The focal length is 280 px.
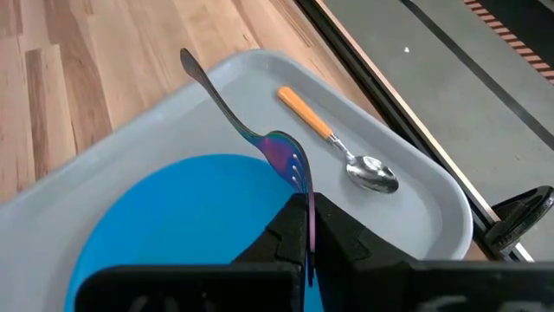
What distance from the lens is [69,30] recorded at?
420 mm

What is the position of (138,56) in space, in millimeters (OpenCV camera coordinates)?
(-207, -142, 401)

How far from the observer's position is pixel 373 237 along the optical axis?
0.228 ft

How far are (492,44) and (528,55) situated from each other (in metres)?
0.205

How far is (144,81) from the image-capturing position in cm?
38.1

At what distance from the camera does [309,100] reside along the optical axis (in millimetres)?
375

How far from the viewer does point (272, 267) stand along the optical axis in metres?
0.036

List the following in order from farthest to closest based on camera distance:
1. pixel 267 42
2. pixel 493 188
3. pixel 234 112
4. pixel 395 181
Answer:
1. pixel 493 188
2. pixel 267 42
3. pixel 234 112
4. pixel 395 181

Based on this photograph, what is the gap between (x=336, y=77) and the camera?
39.7cm

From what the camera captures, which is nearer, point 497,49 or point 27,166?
point 27,166

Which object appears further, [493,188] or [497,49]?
[497,49]

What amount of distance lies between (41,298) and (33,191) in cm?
10.3

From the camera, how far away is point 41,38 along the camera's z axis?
0.410 metres

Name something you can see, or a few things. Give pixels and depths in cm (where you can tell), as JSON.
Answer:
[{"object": "orange-handled spoon", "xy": [337, 142], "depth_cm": 34.3}, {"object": "grey-blue tray", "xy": [415, 216], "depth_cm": 30.7}, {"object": "round blue plate", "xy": [173, 230], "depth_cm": 28.9}, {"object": "slim blue fork", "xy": [279, 151]}]

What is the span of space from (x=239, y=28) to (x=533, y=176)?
1.546 metres

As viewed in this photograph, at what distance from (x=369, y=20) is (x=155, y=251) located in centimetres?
189.8

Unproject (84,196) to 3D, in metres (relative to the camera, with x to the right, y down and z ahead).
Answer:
(-0.215, 0.044, 0.303)

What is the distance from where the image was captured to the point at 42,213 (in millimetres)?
292
